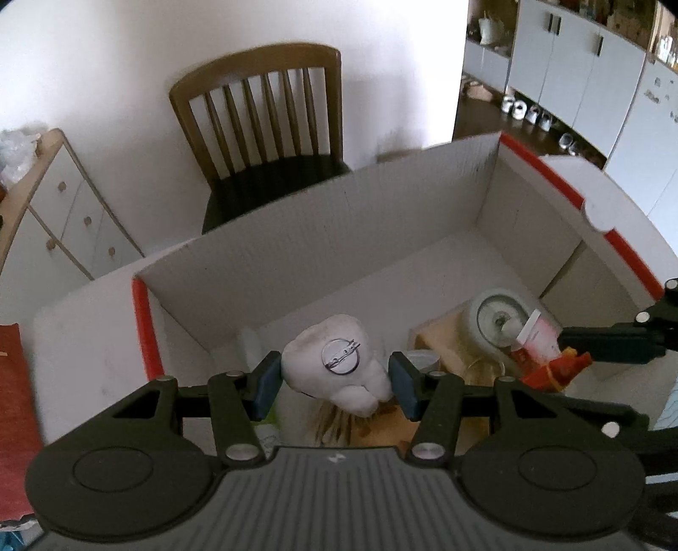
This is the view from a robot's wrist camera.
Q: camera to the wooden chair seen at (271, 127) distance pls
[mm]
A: 842 mm
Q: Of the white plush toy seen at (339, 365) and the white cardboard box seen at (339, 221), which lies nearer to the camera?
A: the white plush toy
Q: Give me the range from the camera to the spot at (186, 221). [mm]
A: 1018 mm
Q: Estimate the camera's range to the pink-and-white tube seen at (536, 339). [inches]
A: 6.0 in
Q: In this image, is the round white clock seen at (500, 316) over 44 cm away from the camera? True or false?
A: false
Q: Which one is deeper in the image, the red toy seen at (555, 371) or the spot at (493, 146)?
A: the spot at (493, 146)
